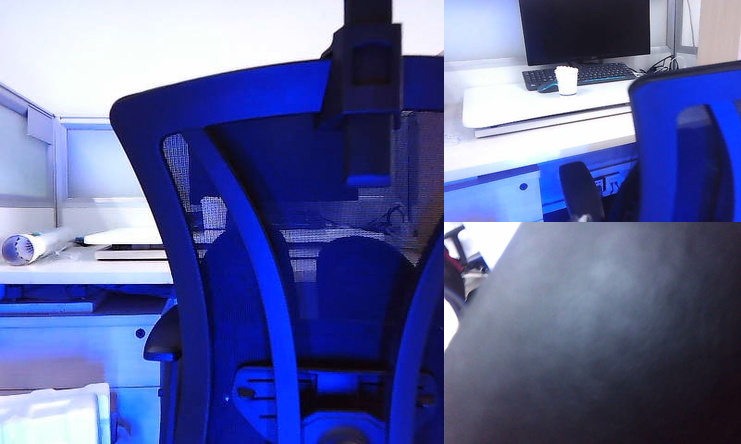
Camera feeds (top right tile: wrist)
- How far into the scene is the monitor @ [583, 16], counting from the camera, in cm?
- I'd estimate 115 centimetres.
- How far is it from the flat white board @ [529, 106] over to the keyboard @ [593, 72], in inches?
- roughly 15 inches
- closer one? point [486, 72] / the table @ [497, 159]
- It's the table @ [497, 159].
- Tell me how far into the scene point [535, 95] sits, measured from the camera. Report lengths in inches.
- Maybe 40 inches.
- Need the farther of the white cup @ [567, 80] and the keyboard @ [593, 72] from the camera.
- The farther one is the keyboard.
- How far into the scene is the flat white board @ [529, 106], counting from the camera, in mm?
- Roughly 900 millimetres from the viewpoint.
